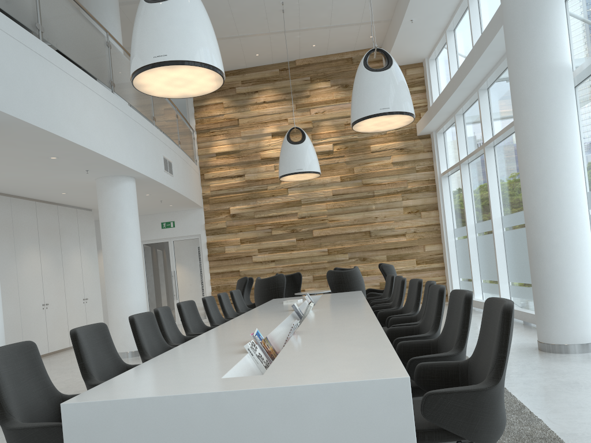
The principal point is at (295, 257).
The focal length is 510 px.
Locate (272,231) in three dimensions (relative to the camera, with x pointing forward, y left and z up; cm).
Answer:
(1356, 62, 69)

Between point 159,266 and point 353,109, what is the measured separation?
8.82 m

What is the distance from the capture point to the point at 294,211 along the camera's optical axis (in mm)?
13503

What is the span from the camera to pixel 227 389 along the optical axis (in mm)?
2181

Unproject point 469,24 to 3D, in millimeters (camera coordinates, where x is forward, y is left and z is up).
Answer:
(10205, -3470, 4637)

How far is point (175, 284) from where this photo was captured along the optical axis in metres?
14.0

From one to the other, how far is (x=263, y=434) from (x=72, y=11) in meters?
6.92

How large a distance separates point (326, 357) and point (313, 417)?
591 mm

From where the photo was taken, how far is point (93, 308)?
11.8m

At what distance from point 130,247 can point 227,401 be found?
7113 mm

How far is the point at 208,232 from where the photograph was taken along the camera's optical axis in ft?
45.3

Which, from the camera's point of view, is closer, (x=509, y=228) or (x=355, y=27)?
(x=509, y=228)

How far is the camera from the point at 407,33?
11.3m

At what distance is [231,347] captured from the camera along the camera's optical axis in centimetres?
341

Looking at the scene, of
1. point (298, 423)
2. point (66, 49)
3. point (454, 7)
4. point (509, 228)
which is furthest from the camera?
point (454, 7)

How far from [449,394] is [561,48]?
499 centimetres

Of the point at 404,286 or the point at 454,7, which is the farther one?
the point at 454,7

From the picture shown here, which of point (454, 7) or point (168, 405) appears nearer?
point (168, 405)

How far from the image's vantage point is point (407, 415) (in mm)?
2076

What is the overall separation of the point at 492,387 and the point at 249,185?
11.9 meters

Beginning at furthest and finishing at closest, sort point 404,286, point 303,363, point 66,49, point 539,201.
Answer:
point 66,49, point 404,286, point 539,201, point 303,363

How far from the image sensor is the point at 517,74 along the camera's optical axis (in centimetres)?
581

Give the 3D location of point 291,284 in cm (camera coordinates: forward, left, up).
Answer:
(1196, 10, -63)
